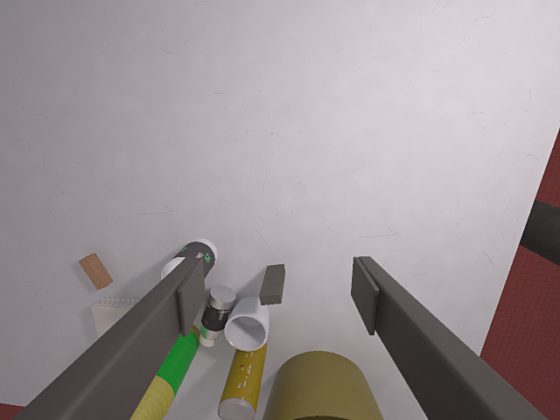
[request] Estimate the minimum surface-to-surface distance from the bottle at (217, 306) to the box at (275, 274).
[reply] Approximately 6.3 cm
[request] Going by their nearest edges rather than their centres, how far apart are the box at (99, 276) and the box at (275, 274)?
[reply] Approximately 27.9 cm
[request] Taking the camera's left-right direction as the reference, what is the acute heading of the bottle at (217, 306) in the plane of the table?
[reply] Approximately 71°
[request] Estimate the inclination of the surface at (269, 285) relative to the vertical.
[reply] Approximately 0°
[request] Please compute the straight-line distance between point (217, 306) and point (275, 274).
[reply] Approximately 10.7 cm
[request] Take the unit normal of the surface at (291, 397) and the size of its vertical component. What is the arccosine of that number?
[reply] Approximately 83°
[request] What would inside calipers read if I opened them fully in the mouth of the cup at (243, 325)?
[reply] Approximately 6.2 cm
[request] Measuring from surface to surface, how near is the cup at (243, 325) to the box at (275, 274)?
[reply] Approximately 4.6 cm
